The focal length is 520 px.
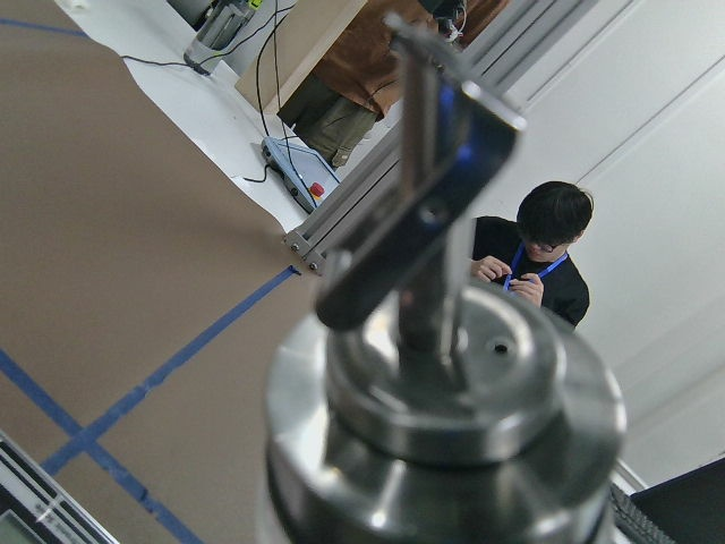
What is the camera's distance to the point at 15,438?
28.7cm

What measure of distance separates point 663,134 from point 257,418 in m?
2.42

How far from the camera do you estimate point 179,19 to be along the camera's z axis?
132.2cm

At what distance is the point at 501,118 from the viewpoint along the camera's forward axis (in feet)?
0.35

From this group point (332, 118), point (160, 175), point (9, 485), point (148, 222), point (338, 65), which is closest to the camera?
point (9, 485)

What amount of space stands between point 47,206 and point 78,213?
2.5 centimetres

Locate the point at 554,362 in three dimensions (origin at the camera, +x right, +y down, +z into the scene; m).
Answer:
(0.051, 0.025, 0.140)

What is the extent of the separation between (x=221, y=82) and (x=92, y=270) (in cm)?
94.4

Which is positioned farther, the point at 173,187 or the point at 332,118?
the point at 332,118

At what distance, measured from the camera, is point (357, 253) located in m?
0.13

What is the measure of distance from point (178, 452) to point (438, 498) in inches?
11.01

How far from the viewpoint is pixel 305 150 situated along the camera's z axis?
4.025 feet

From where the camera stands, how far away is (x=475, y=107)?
0.356 feet

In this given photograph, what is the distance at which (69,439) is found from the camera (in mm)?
307

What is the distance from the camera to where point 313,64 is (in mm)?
1286

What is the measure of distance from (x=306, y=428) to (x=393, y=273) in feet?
0.16

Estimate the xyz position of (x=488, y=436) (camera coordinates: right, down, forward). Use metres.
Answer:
(0.030, 0.040, 0.124)

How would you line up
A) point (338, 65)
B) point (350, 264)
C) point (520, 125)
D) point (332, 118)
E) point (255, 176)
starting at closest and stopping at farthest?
1. point (520, 125)
2. point (350, 264)
3. point (255, 176)
4. point (338, 65)
5. point (332, 118)

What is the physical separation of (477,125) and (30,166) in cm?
45.1

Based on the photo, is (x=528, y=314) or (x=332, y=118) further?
(x=332, y=118)

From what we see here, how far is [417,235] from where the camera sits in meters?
0.12

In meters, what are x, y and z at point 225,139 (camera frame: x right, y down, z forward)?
(-0.272, -0.257, 1.034)

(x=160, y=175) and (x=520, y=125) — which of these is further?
(x=160, y=175)
